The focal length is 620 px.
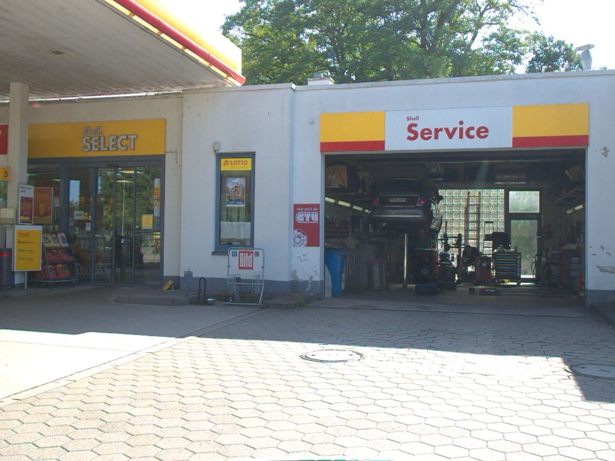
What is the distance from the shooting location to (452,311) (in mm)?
11479

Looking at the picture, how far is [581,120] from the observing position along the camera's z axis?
12204 millimetres

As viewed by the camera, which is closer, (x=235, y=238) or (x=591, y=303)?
(x=591, y=303)

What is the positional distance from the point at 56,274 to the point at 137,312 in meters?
4.28

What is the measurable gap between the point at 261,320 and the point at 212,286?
3.94m

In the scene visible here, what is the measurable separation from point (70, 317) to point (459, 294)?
29.7 ft

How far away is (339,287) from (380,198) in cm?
284

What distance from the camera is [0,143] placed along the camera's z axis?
14.4 meters

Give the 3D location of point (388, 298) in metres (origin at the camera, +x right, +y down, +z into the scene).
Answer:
(1.81, 1.45, 13.83)

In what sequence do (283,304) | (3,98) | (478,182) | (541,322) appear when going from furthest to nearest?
1. (478,182)
2. (3,98)
3. (283,304)
4. (541,322)

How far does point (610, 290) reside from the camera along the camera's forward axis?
12.0 meters

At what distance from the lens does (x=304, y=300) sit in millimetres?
12332

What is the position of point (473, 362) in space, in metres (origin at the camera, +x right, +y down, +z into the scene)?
(1.92, 1.45, 7.14)

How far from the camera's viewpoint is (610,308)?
36.7ft

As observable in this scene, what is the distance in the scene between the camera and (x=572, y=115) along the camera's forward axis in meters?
12.2

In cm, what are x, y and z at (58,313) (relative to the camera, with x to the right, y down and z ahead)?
(-446, 142, 1119)

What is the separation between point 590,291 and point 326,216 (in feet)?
18.8

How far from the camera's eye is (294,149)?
13.7 m

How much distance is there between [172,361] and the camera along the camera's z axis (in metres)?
7.17

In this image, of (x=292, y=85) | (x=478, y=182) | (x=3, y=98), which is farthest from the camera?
(x=478, y=182)

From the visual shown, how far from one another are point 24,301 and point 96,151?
3937 mm

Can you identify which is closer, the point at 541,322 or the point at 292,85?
the point at 541,322
